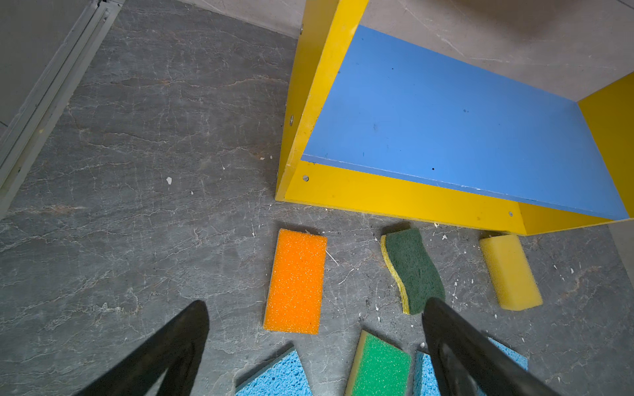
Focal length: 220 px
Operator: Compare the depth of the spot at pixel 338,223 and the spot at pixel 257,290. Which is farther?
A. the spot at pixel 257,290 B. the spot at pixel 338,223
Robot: B. the spot at pixel 338,223
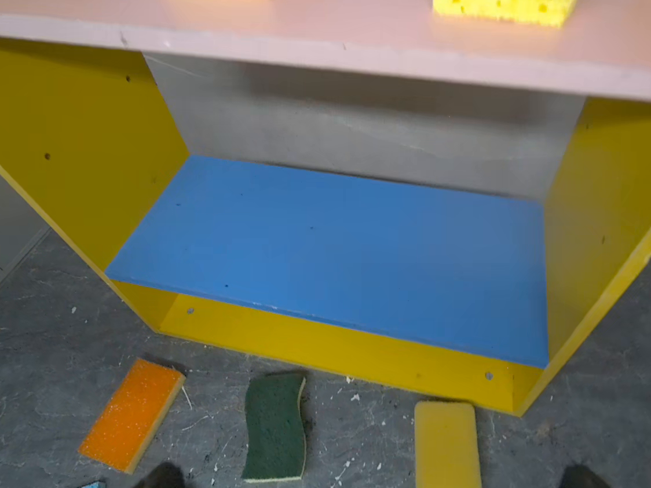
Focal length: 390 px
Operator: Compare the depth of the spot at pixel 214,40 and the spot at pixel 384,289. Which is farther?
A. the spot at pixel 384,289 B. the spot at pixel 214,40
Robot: A. the spot at pixel 384,289
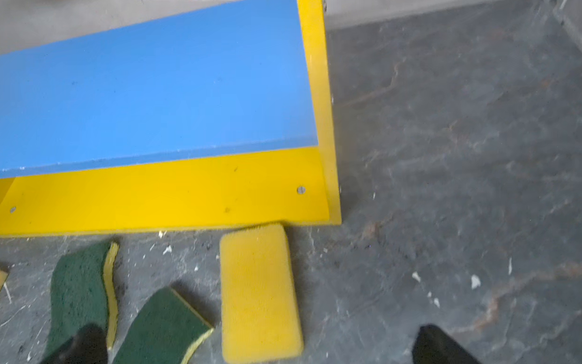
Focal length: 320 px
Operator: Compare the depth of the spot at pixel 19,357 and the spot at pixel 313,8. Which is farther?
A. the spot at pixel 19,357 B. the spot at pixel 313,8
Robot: A. the spot at pixel 19,357
